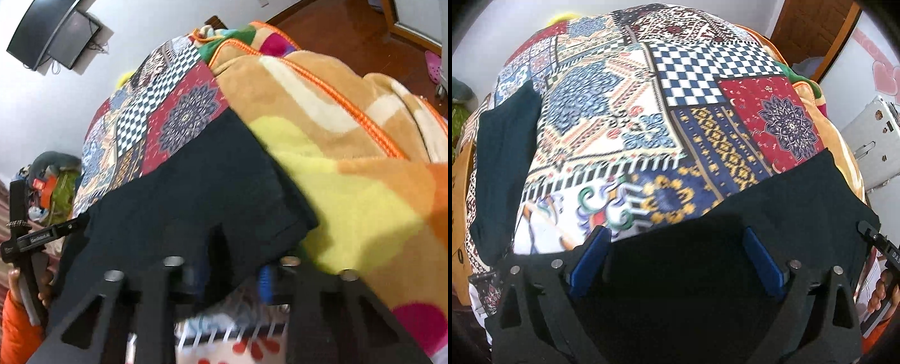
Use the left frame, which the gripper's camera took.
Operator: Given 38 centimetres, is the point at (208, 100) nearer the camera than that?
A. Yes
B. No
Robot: A. Yes
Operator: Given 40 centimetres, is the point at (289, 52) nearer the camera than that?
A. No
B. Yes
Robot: B. Yes
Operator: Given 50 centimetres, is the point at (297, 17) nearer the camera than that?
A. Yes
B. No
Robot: B. No
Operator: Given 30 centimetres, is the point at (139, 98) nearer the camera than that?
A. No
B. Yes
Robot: A. No
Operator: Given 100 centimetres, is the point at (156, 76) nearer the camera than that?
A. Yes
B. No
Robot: A. Yes
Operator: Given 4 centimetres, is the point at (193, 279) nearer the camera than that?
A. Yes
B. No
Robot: B. No
